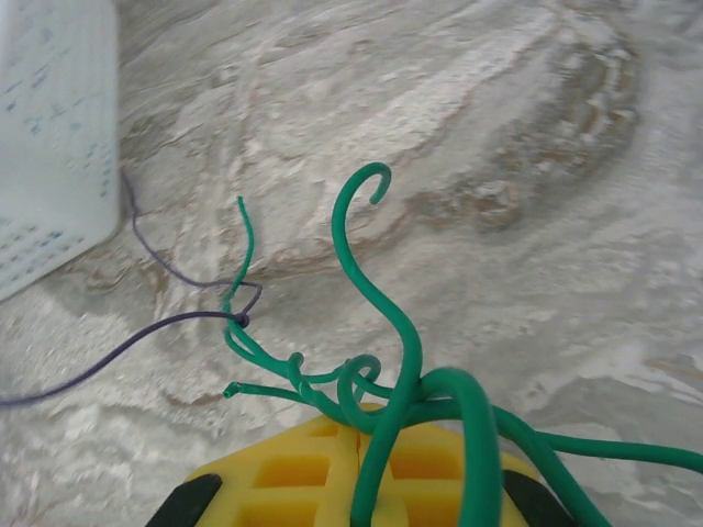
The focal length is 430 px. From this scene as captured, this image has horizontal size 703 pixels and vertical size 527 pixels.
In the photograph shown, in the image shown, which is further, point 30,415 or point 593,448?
point 30,415

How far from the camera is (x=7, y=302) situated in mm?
295

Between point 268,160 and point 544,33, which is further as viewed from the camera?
point 268,160

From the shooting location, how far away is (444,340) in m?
0.17

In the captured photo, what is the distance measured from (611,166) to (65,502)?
0.949ft

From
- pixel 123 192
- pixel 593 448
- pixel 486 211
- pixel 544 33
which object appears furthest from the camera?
pixel 123 192

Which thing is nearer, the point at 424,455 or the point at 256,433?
the point at 424,455

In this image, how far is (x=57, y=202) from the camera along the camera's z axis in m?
0.23

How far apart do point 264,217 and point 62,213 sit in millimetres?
111

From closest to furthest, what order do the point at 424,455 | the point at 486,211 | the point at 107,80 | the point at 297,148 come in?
the point at 424,455, the point at 486,211, the point at 297,148, the point at 107,80

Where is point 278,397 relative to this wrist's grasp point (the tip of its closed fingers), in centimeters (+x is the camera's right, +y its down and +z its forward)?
(-3.3, 2.2, 9.0)

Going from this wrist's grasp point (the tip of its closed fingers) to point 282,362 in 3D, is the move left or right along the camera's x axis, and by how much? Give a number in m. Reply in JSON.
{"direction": "left", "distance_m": 0.030}

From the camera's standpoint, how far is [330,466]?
0.07 meters

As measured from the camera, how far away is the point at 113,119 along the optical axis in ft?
1.02

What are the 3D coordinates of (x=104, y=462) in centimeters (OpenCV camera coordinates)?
(-12.1, 9.7, 20.7)

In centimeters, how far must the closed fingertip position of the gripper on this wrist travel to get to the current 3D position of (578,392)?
8.8

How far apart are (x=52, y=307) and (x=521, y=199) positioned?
285 mm

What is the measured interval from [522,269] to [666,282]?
46mm

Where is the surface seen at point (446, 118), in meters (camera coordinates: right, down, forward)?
(0.045, -0.071, 0.208)

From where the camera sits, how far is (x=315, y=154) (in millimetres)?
233

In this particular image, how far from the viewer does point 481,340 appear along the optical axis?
160 millimetres

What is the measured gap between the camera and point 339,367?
17.7 cm

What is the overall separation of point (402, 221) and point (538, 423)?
9.8 centimetres

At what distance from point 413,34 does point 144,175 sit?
0.640 ft

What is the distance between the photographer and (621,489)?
127mm

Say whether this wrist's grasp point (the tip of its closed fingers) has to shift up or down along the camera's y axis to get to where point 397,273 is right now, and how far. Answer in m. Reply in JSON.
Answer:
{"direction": "up", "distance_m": 0.031}

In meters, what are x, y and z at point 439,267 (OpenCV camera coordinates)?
(0.036, 0.001, 0.178)
